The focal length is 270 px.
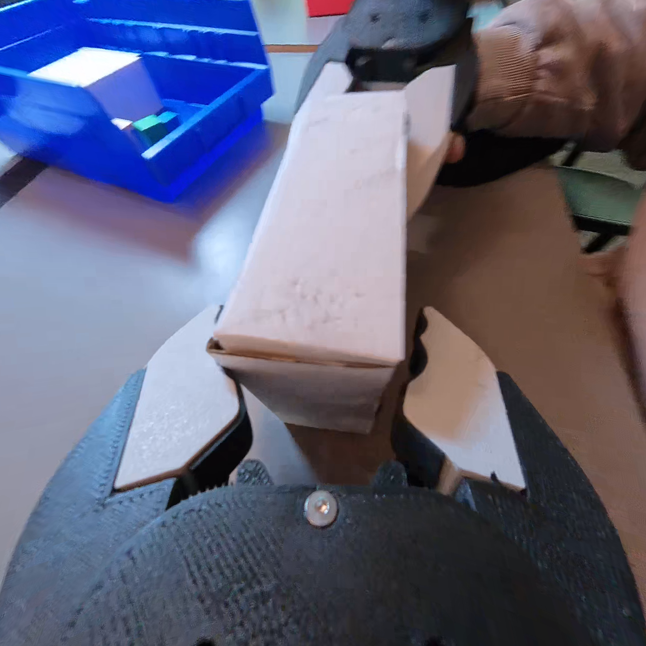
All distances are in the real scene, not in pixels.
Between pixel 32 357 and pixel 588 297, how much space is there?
1.330ft

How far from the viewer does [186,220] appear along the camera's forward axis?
0.265 meters

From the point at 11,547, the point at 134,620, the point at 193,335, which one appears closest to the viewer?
the point at 134,620

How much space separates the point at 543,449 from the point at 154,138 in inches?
16.84

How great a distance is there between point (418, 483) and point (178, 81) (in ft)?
1.737

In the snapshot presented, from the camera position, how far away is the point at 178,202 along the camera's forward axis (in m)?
0.280

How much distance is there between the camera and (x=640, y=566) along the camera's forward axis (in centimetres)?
12.3

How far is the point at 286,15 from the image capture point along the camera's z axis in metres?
0.564

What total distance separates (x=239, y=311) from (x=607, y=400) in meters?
0.215

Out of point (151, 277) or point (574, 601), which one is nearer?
point (574, 601)

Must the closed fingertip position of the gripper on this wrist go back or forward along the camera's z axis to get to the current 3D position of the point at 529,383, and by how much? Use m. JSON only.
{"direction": "forward", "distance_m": 0.024}

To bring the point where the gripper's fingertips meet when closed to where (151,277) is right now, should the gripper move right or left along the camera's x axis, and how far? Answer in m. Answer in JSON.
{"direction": "left", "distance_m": 0.145}

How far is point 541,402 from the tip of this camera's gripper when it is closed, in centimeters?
14.4

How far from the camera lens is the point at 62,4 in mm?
337

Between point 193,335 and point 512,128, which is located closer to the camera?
point 193,335

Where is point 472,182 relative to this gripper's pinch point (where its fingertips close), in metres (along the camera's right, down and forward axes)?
(0.145, -0.126, 0.118)

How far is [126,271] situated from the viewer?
0.235 m

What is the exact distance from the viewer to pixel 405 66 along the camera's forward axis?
168 mm

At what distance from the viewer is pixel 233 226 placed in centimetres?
25.7

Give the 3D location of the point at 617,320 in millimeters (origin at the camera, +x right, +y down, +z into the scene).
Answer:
(203, -2, 186)

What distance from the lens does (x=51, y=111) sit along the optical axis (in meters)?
0.227

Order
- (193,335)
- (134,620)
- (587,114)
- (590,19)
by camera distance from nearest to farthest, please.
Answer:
(134,620), (193,335), (590,19), (587,114)

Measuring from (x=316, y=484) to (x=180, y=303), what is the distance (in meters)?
0.165

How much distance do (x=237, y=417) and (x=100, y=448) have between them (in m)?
0.031

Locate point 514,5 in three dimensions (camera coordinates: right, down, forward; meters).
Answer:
(0.156, -0.258, 0.220)

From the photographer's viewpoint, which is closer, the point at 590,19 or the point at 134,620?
the point at 134,620

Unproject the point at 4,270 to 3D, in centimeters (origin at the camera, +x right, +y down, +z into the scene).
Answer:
(-28.5, -4.7, 24.3)
